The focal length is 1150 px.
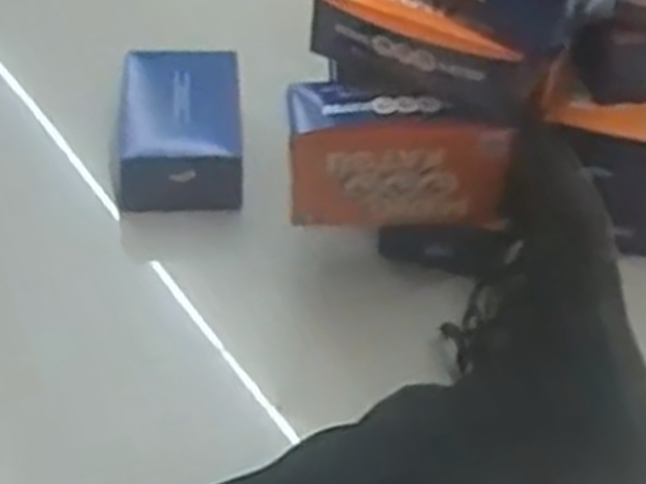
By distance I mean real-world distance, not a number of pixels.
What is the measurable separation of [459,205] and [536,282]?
11.5 centimetres

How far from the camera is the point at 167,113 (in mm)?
1051

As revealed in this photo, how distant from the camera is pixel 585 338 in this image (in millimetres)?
836

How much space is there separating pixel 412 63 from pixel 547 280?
190 mm

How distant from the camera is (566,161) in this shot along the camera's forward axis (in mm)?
888

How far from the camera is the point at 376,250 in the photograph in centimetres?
105.3

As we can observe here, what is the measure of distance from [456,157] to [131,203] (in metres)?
0.302

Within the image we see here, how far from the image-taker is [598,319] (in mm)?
837

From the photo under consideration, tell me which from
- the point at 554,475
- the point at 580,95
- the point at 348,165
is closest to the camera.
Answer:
the point at 554,475

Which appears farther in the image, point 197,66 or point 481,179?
point 197,66

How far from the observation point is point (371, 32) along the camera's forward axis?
874 millimetres

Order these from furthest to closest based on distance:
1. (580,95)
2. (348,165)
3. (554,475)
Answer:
1. (580,95)
2. (348,165)
3. (554,475)

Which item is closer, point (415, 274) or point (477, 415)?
point (477, 415)

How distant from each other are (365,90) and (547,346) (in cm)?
23.6

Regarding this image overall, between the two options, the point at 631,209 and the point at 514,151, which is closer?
the point at 514,151

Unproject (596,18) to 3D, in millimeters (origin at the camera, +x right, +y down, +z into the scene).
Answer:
(199, -164, 851)

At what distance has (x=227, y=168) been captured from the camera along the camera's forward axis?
3.326 ft

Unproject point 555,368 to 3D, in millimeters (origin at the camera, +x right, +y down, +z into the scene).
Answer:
(163, 89, 833)

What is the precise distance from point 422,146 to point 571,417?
0.228 meters

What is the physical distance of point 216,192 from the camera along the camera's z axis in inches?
40.54

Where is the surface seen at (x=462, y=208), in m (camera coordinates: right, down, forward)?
(0.115, -0.028, 0.960)

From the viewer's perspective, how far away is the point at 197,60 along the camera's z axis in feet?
3.616

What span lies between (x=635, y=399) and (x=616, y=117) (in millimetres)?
267
